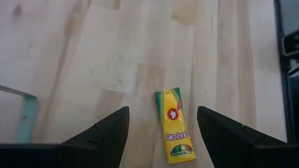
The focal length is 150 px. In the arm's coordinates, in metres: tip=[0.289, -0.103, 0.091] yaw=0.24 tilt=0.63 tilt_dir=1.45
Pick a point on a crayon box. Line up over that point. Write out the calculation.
Crayon box: at (175, 126)
Where the gripper would land: (139, 116)
Gap right in the image: about 0.043 m
Gap up in the image: about -0.013 m
Image right, in the arm's axes = (cos(yaw), sin(yaw)) = (cos(0.24), sin(0.24)) = (0.971, 0.238)
Image up, in the arm's axes = (-sin(yaw), cos(yaw)) = (-0.238, 0.971)
Move = gap right * image right + gap up * image up = 0.043 * (0.971, 0.238) + (-0.013) * (-0.238, 0.971) = (0.045, -0.002) m
Goal = tip + move = (0.289, -0.103) + (0.045, -0.002) = (0.334, -0.105) m
Distance to move = sqrt(0.045^2 + (-0.002)^2) = 0.045 m
Lined up already (within 0.02 m)? 0.045 >= 0.02, so no
